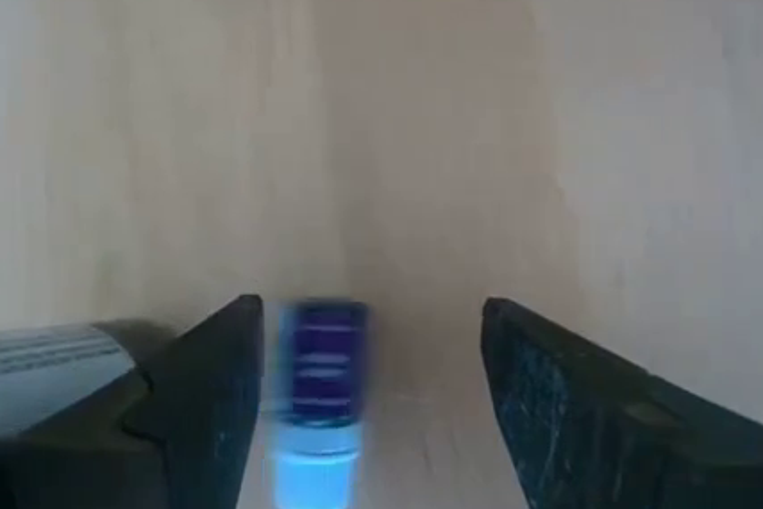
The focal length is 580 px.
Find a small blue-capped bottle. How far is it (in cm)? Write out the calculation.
Position in the image: (324, 336)
Opposite edges: (279, 423), (359, 427)
Size in pixels = √((359 - 279)² + (427 - 423)²) = 80 px
True size ≈ 1.3 cm
Depth = focal length × true size / size in pixels = 580 × 1.3 / 80 = 9.4 cm
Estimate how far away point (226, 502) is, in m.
0.080
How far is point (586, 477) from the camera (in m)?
0.073
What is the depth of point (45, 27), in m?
0.107
